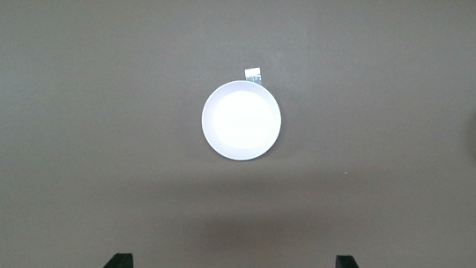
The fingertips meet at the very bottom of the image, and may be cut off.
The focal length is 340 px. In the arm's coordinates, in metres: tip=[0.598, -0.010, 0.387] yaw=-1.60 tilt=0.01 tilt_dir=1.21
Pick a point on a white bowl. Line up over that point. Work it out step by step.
White bowl: pixel (241, 120)
Spot straight below the gripper: (253, 150)
Offset right in the picture ≈ -0.017 m
Offset up in the picture ≈ 0.049 m
Picture right, in the arm's axes = (cos(yaw), sin(yaw)) = (cos(-1.60), sin(-1.60)) = (-0.029, -1.000)
Picture up, in the arm's axes = (-sin(yaw), cos(yaw)) = (1.000, -0.029)
Move = offset right × picture right + offset up × picture up = -0.017 × (-0.029, -1.000) + 0.049 × (1.000, -0.029) = (0.049, 0.016) m
Goal = tip + move = (0.598, -0.010) + (0.049, 0.016) = (0.647, 0.006) m
Length of the move = √(0.049² + 0.016²) = 0.052 m
Lined up to begin with (within 0.02 m)? 0.052 ≥ 0.02, so no
